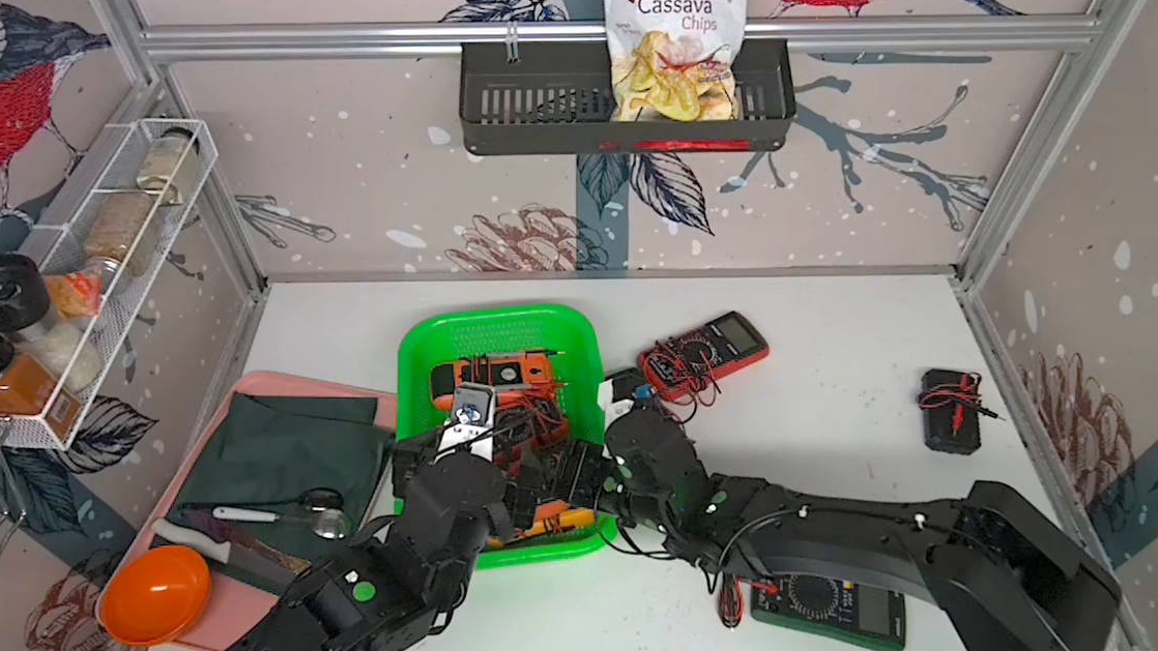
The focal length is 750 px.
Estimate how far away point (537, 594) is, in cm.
89.3
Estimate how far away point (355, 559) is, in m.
0.577
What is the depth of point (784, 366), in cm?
110.8
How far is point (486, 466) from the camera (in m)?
0.587
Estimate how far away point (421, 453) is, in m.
0.690
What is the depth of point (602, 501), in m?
0.763
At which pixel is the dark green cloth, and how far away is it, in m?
(259, 444), 1.018 m
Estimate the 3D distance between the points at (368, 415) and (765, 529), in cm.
62.8
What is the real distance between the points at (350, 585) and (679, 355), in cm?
64.0
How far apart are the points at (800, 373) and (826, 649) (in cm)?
39.8
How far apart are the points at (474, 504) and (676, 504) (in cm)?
21.3
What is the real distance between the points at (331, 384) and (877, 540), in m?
0.807
